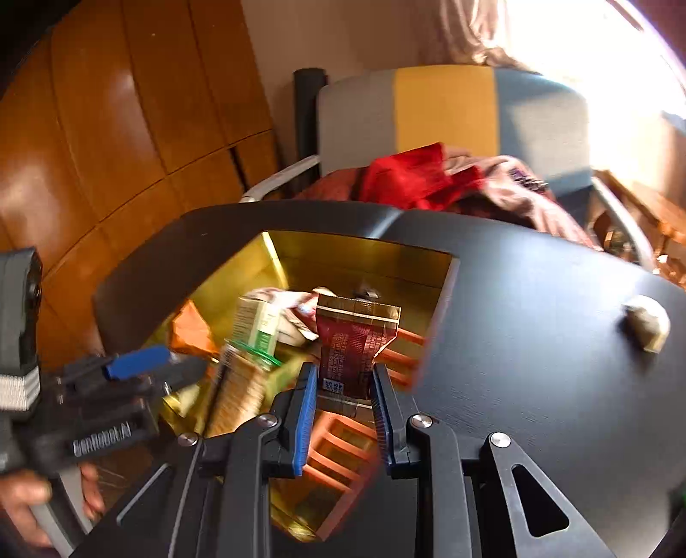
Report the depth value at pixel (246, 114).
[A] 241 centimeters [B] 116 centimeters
B
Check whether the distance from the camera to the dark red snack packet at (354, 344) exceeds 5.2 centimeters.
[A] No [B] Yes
B
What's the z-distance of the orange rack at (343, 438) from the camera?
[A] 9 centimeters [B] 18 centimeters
B
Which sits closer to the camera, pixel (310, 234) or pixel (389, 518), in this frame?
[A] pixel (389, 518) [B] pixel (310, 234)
A
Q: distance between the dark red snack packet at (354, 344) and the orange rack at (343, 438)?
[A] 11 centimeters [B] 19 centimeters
A
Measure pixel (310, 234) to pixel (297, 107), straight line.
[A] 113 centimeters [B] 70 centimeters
A
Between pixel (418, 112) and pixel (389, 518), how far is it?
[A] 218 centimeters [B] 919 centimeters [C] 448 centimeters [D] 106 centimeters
D
